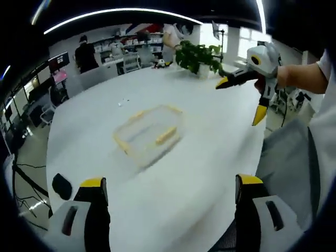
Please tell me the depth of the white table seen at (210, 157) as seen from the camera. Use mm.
277mm or so.
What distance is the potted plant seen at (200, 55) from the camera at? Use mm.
Close to 635mm.
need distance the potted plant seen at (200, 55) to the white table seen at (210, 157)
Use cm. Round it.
Estimated: 68cm.
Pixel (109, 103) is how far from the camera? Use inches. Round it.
20in, roughly.
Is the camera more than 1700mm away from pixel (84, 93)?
No.
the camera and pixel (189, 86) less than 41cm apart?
No.
